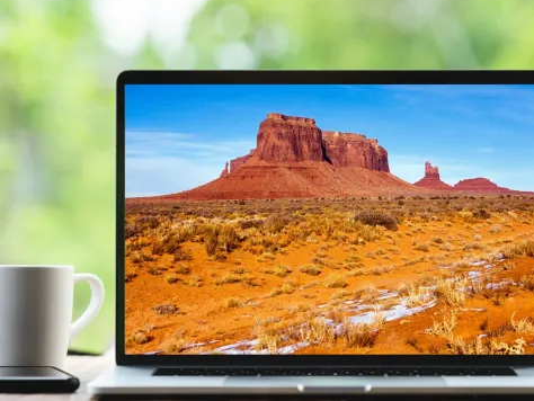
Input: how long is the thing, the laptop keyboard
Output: 28.2 cm
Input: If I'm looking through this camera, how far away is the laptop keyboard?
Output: 94.4 cm
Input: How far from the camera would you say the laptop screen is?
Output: 95.9 cm
